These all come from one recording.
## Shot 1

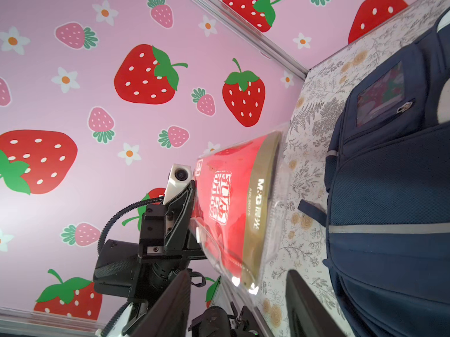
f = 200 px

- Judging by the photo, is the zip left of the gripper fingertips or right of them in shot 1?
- Right.
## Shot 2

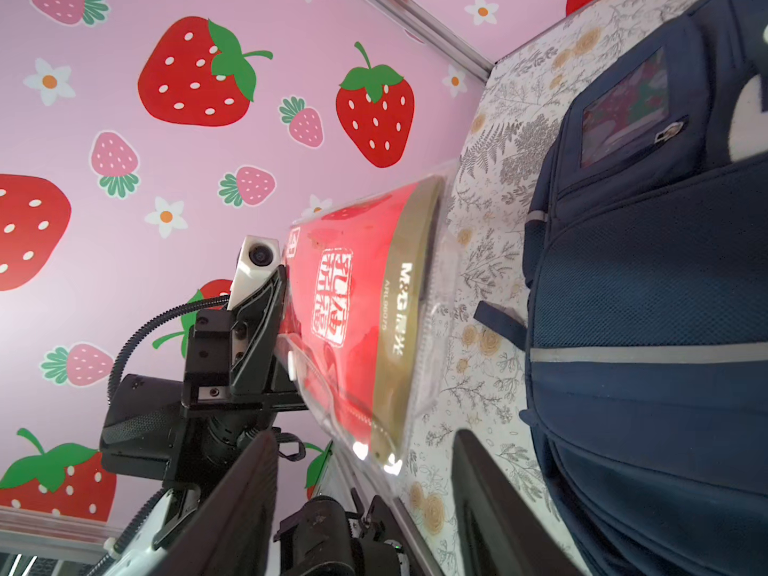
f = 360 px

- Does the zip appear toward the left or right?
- Right.
